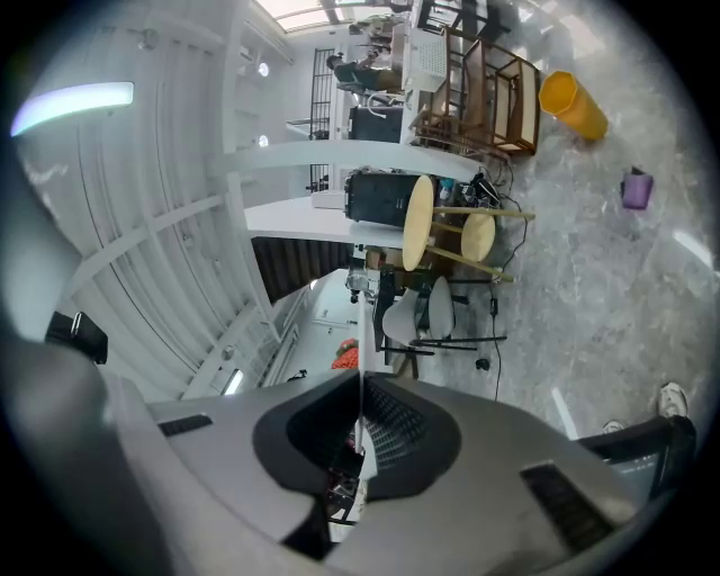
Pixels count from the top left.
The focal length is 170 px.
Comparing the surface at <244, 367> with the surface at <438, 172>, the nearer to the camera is the surface at <438, 172>.
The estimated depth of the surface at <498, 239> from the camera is 3.4 ft.
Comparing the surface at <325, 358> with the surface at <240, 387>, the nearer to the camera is the surface at <240, 387>.
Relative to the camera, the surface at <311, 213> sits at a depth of 8.6 ft.
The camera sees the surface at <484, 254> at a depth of 2.9 ft.
